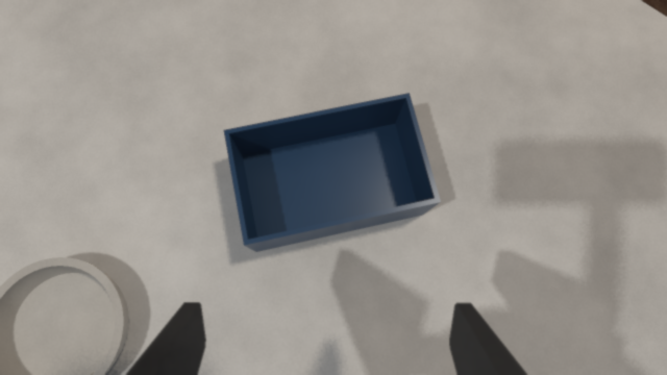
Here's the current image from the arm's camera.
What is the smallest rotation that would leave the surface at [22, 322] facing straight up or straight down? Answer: 0 deg
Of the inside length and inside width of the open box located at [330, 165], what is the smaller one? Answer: 56 mm
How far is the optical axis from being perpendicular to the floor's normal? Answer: 77 deg
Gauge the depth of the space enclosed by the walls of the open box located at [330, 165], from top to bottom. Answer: 37 mm
